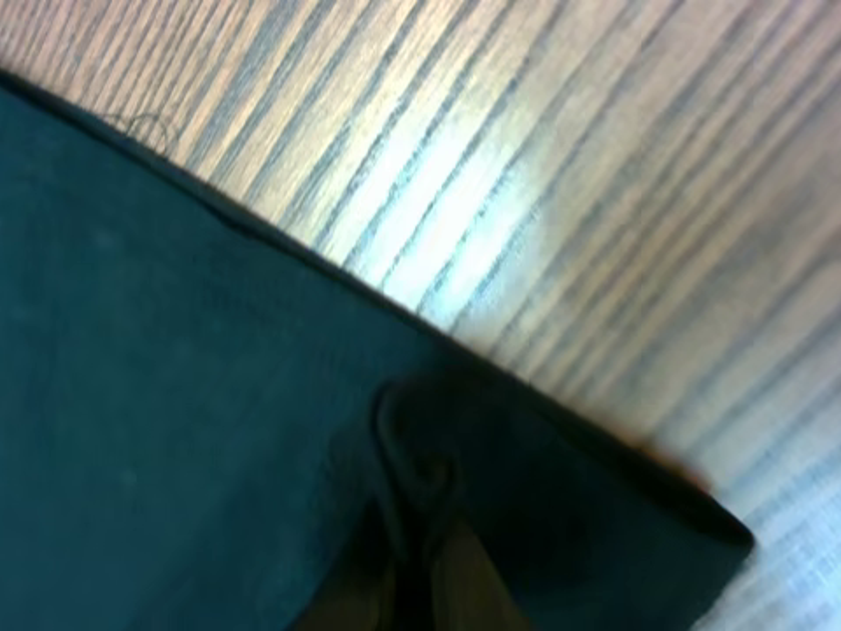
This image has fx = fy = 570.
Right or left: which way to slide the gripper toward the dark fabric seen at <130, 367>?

Left

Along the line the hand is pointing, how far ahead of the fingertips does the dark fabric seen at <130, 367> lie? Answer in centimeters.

6.3 centimeters

